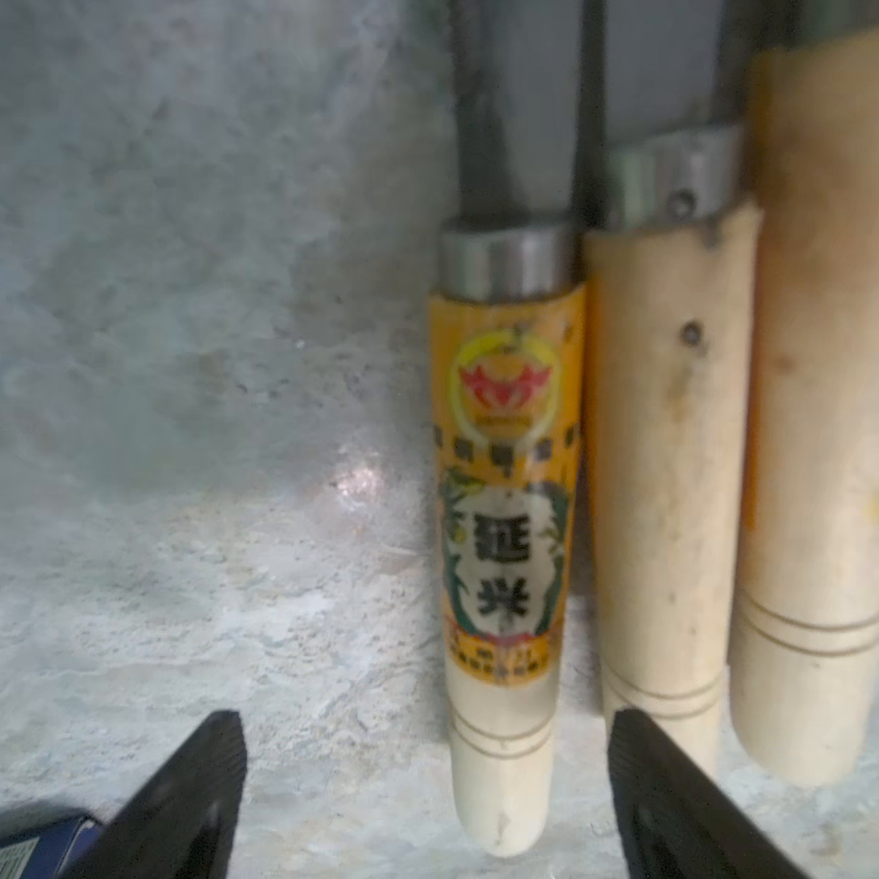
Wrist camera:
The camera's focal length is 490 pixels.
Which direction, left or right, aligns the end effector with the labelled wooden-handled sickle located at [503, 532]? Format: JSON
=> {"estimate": "right"}
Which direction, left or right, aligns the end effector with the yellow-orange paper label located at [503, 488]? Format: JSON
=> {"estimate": "right"}
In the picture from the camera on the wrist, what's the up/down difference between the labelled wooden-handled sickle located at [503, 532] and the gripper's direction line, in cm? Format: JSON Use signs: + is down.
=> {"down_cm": -4.6}
